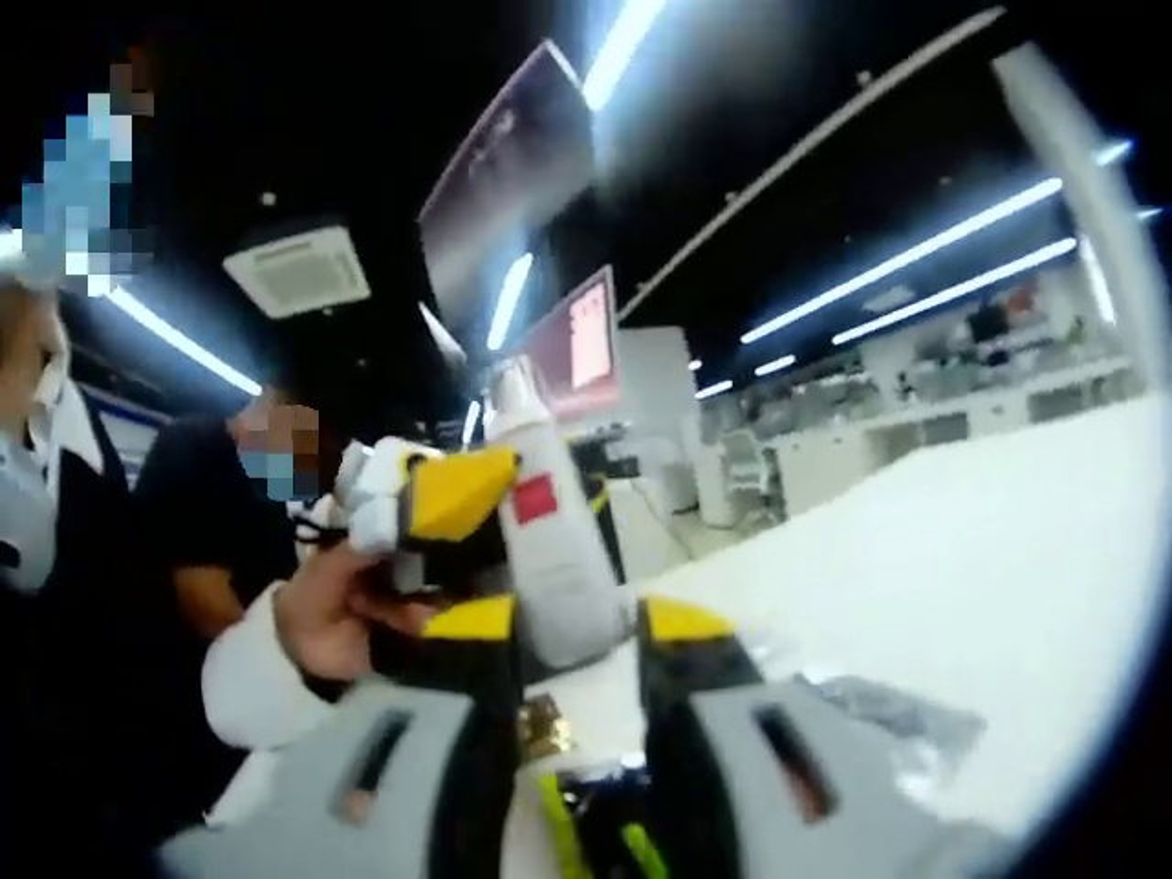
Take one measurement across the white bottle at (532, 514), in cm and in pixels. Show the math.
Physical size ≈ 3.0 cm
Opposite edges: (502, 525), (585, 497)
Apparent size = sqrt((585 - 502)^2 + (525 - 497)^2) = 88 px
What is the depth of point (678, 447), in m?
4.51
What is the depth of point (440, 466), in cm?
14.2
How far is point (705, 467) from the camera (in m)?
3.60
